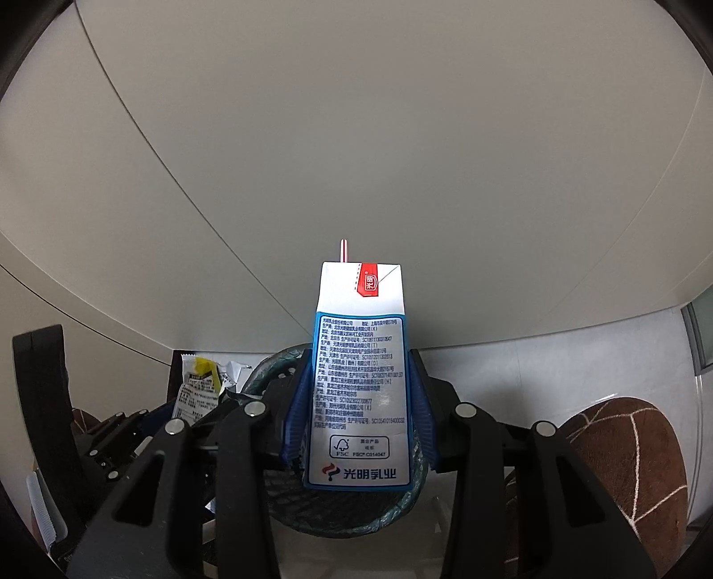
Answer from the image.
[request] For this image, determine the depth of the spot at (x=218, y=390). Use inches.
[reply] 6.6
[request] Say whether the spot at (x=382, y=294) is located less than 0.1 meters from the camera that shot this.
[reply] No.
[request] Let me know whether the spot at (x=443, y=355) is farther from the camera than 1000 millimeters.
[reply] No.
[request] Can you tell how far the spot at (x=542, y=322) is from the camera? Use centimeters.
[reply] 39.7
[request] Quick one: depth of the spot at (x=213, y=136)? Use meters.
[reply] 0.120
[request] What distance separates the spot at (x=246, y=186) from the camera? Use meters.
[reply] 0.157
